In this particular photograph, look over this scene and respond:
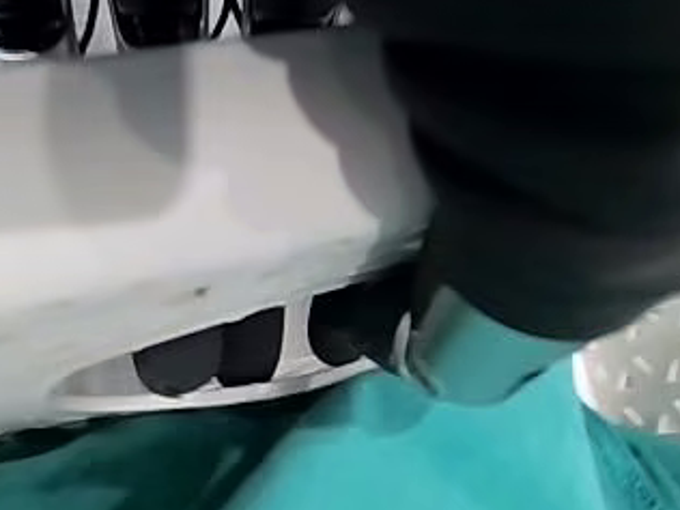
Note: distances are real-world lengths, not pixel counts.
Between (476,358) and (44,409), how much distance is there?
69 mm

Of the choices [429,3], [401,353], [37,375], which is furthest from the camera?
[401,353]

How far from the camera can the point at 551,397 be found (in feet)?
0.426

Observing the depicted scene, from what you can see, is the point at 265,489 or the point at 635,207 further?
the point at 265,489

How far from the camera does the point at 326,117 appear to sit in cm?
7.1

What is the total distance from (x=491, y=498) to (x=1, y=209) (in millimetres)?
93

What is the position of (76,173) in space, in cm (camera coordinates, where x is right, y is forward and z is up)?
(-2.5, 6.2, 0.8)

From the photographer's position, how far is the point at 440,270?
8.3 centimetres

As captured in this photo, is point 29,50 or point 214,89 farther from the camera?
point 29,50

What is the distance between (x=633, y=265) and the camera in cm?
7.1

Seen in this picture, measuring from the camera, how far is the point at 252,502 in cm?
10.1

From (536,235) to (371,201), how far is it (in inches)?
0.65

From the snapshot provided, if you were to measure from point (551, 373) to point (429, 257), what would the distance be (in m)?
0.060

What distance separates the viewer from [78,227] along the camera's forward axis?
0.062 meters

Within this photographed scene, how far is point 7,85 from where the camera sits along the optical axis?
62 mm

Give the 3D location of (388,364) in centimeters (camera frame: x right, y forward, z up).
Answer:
(0.8, 11.1, -1.8)

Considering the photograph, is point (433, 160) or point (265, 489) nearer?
point (433, 160)

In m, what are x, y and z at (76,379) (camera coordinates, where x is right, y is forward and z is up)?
(-0.040, 0.098, -0.019)

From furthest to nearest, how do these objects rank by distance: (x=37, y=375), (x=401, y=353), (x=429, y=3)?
1. (x=401, y=353)
2. (x=37, y=375)
3. (x=429, y=3)

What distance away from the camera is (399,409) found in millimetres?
118

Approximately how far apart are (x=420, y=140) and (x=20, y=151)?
0.040 metres

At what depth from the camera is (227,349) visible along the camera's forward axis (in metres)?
0.107
